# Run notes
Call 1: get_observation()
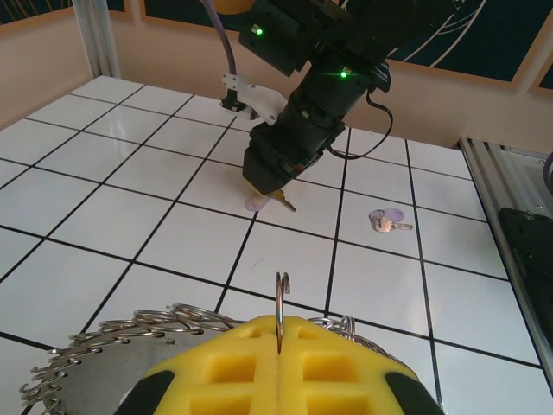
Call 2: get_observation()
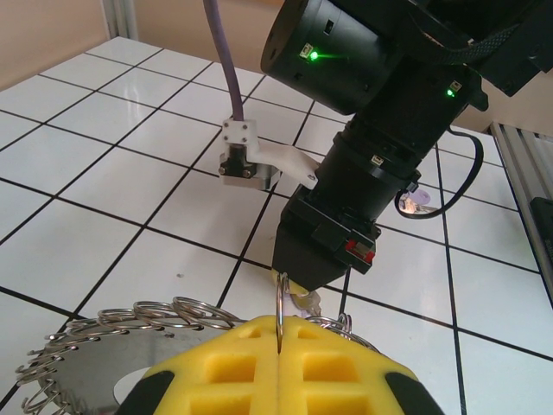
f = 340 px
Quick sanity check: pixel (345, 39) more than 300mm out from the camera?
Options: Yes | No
No
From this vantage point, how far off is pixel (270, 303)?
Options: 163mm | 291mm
291mm
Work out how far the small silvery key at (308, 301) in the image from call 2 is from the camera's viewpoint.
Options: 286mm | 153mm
286mm
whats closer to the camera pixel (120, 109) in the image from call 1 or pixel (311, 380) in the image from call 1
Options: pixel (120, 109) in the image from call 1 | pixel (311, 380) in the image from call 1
pixel (311, 380) in the image from call 1
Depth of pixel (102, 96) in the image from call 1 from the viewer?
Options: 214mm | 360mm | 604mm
604mm
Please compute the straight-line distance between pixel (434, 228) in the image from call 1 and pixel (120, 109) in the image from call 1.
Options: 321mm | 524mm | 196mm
524mm
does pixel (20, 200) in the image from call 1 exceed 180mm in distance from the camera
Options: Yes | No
Yes
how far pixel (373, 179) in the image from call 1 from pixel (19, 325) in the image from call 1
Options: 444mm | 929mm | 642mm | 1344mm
444mm
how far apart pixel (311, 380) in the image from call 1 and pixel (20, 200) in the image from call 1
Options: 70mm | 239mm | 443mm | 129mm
443mm
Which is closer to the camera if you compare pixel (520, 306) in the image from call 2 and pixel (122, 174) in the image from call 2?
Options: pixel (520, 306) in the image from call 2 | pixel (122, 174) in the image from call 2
pixel (520, 306) in the image from call 2
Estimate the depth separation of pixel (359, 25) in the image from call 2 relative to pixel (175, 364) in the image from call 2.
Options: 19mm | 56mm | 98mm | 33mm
98mm
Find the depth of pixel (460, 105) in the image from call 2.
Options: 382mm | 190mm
190mm
